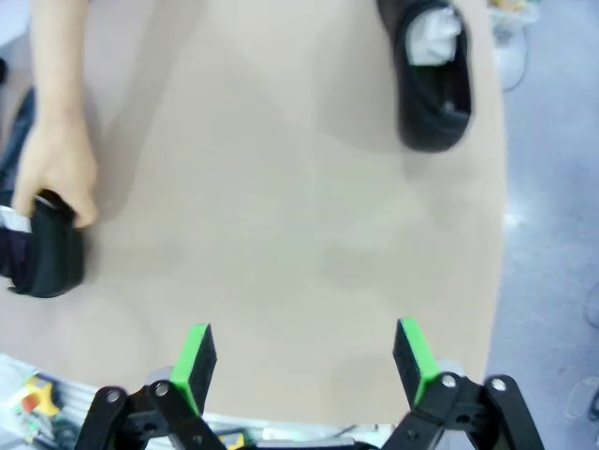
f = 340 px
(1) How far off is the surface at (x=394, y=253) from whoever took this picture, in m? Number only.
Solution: 0.351
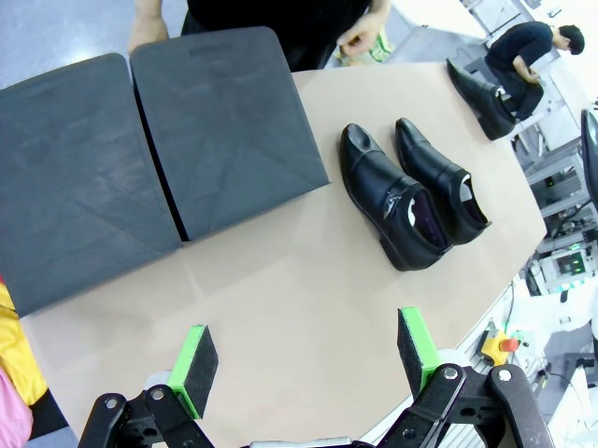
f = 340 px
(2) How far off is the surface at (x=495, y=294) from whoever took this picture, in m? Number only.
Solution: 0.666
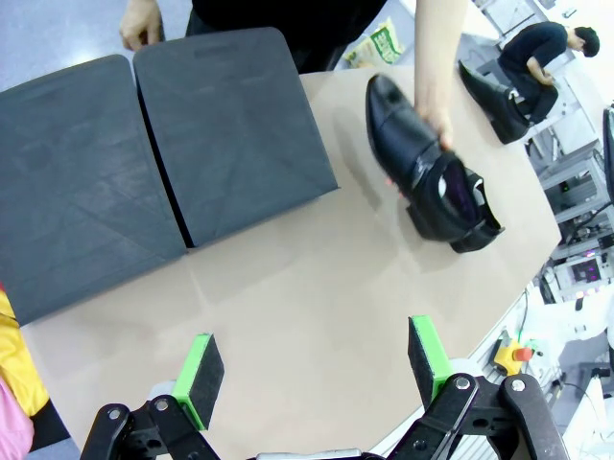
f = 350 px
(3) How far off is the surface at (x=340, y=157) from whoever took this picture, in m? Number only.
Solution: 0.568
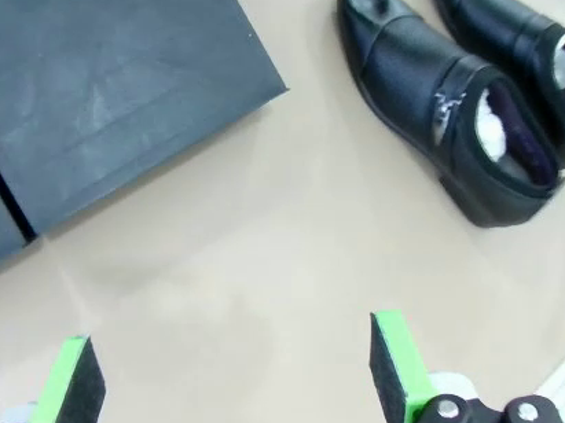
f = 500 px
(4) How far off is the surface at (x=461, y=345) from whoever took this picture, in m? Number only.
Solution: 0.433
